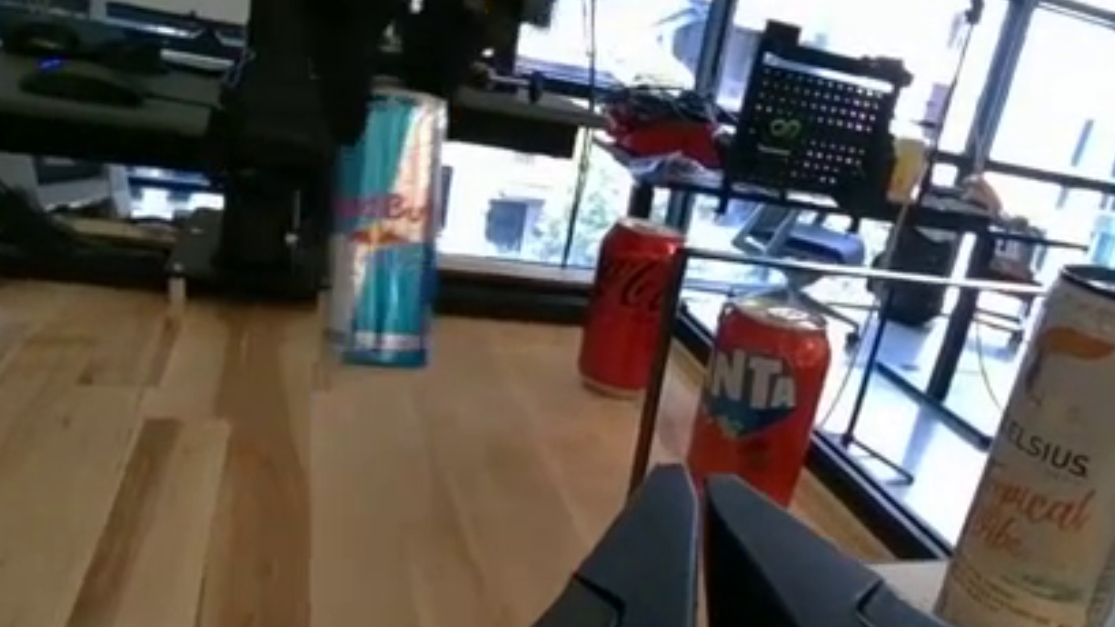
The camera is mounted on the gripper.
Query: Teleop here, how wide is the silver-and-blue can at pixel [388, 170] so I can set the jaws? In inches, please. Digits only.
Result: 1.9
Query: how big is the silver-and-blue can at pixel [388, 170] lengthwise
In inches, please. Digits only.
Result: 5.2
Query: Please tell me the depth of the silver-and-blue can at pixel [388, 170] as seen from the camera. In inches, please. Digits only.
Result: 16.6
